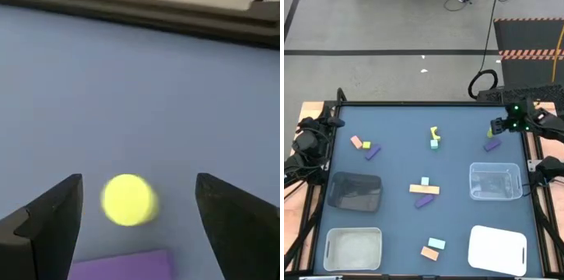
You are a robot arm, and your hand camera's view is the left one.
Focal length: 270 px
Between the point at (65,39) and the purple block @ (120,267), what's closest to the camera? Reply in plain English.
The purple block @ (120,267) is closer.
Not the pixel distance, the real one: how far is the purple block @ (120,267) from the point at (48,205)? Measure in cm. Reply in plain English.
Around 13.8 cm, point to point.
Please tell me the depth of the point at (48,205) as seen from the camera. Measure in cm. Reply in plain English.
Estimated at 7.2 cm.
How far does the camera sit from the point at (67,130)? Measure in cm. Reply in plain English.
About 22.8 cm from the camera.
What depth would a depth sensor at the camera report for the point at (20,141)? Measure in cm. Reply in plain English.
Close to 23.3 cm.
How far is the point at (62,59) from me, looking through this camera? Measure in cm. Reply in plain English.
It's 24.7 cm away.
